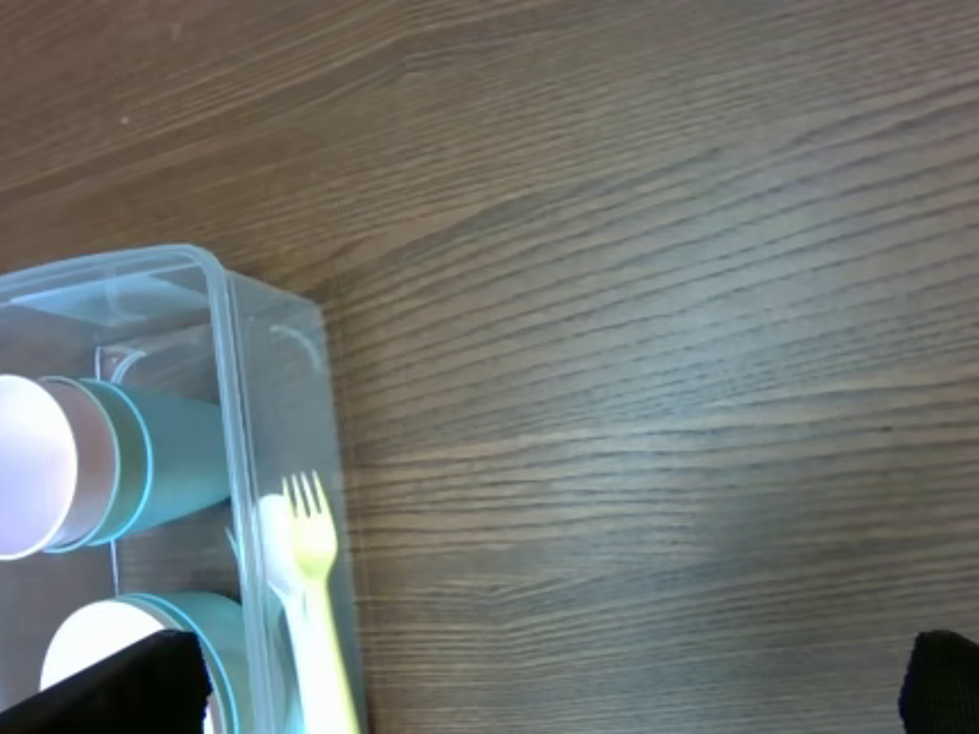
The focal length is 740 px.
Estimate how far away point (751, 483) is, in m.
0.339
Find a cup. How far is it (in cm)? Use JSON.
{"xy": [23, 461], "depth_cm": 29.6}
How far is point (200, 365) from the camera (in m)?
0.420
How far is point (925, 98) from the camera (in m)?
0.321
